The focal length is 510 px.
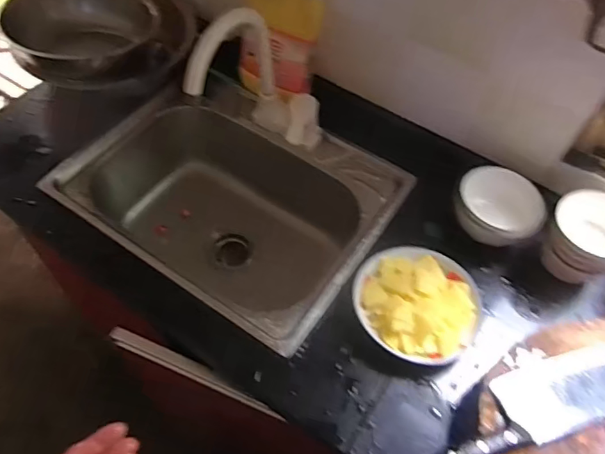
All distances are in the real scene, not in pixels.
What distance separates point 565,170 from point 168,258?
2.363 ft

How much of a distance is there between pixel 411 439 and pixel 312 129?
522 millimetres

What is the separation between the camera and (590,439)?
0.603 m

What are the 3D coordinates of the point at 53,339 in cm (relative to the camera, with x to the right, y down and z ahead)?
(-69.1, 31.3, 140.2)

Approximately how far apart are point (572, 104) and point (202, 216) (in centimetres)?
68.2

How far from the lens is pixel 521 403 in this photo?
2.069 feet

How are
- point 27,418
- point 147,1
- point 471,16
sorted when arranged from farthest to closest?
point 27,418 > point 147,1 > point 471,16

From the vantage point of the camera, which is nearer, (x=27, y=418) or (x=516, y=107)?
(x=516, y=107)

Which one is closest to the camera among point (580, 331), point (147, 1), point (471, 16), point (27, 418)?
point (580, 331)

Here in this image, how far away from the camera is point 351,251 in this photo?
2.738 feet

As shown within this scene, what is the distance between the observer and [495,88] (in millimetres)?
815

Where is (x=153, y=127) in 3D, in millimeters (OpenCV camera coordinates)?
(-282, -187, 964)

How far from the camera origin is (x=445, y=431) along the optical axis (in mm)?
683

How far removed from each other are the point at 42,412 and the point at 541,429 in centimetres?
126.4

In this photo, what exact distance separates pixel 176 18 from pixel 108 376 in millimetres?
998

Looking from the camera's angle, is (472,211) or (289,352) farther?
(472,211)

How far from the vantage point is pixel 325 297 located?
0.765 meters

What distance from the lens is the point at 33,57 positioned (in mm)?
898

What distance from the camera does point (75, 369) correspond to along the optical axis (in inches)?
55.91

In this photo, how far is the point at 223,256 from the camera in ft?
3.335

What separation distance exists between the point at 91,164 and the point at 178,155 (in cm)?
17.7

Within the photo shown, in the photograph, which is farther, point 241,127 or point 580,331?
point 241,127

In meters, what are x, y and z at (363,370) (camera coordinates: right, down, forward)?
(0.086, 0.204, 0.724)
